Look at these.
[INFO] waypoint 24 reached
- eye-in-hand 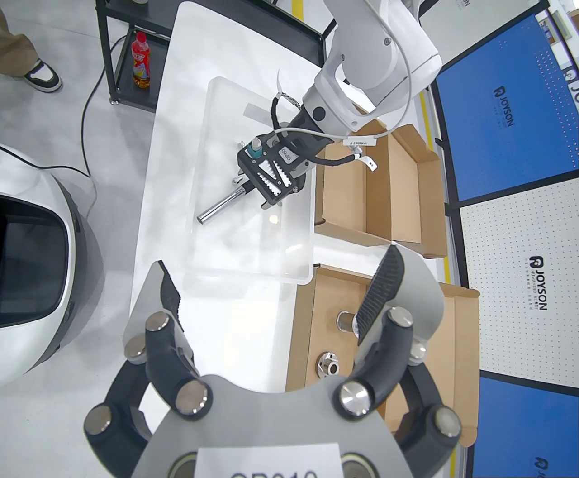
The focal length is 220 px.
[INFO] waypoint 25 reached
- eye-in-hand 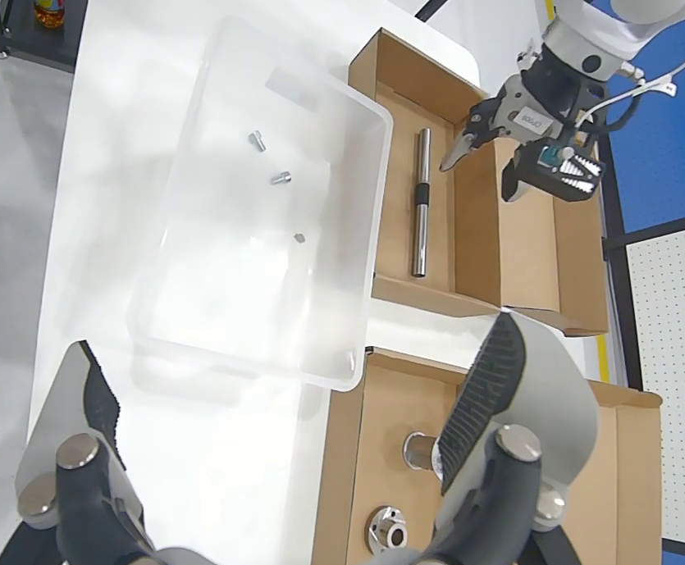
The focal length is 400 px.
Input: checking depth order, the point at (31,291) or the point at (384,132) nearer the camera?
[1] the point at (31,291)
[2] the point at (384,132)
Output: [2] the point at (384,132)
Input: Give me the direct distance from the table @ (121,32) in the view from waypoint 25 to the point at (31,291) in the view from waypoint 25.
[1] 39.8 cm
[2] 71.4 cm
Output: [2] 71.4 cm
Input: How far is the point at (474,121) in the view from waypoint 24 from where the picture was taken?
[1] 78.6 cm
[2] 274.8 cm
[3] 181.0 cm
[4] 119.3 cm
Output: [4] 119.3 cm
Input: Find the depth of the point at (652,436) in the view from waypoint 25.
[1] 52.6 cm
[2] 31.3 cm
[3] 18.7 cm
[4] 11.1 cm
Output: [1] 52.6 cm
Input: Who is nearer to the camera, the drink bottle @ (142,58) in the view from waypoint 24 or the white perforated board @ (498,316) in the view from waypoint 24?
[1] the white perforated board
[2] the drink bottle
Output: [2] the drink bottle
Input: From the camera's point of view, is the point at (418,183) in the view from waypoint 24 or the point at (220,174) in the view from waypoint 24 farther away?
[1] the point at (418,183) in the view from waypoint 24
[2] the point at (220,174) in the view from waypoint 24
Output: [1] the point at (418,183) in the view from waypoint 24
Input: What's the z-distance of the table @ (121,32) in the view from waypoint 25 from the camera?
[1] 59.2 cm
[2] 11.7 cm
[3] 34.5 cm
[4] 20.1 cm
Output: [3] 34.5 cm
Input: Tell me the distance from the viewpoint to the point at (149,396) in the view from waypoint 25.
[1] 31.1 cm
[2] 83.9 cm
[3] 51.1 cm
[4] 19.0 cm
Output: [1] 31.1 cm
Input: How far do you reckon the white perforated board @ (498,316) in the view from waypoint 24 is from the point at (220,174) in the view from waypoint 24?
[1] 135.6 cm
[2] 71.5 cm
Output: [1] 135.6 cm
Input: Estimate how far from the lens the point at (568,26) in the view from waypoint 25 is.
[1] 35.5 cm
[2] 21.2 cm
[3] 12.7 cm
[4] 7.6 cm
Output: [1] 35.5 cm
